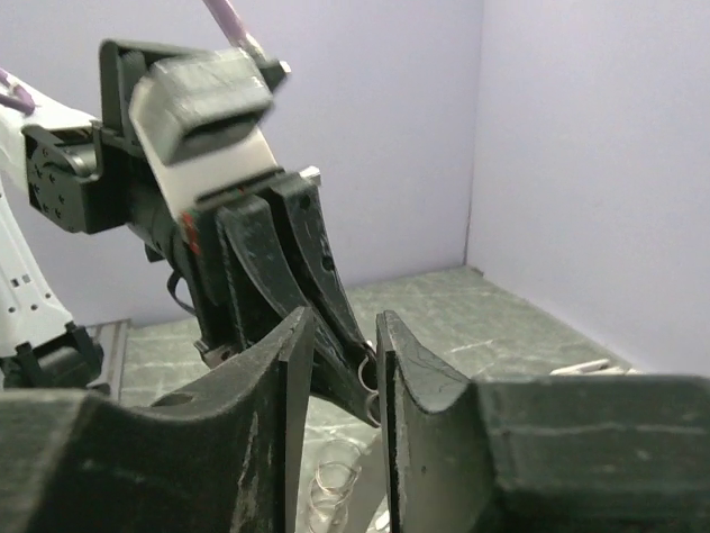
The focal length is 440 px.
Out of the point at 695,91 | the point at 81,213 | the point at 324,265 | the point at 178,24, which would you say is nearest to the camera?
the point at 324,265

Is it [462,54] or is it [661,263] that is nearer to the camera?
[661,263]

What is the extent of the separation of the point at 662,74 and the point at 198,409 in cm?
71.2

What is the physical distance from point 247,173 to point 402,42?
70.4 cm

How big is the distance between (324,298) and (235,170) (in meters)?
0.075

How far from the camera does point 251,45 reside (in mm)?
182

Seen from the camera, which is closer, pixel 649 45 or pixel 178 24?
pixel 649 45

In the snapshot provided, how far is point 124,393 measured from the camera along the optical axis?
62.0 centimetres

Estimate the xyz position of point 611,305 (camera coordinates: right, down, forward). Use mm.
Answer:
(415, 63, 702)

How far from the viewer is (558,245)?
0.782 meters

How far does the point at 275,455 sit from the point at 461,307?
0.780 metres

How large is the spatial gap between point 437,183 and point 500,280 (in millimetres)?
248

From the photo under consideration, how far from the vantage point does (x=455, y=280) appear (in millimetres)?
950

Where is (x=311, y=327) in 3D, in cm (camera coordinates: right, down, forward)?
(-1.4, 2.0, 14.6)

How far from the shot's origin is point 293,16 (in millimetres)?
717

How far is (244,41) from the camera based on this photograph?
184mm

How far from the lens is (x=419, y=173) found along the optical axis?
0.917 m

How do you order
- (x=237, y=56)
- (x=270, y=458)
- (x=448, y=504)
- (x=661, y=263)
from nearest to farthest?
(x=448, y=504), (x=270, y=458), (x=237, y=56), (x=661, y=263)

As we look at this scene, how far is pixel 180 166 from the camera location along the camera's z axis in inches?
7.58

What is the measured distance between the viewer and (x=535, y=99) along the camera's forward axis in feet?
2.512

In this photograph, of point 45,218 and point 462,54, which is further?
point 462,54

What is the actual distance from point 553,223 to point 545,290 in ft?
0.434

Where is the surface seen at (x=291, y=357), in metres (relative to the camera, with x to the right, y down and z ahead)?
(-0.015, 0.021, 0.103)
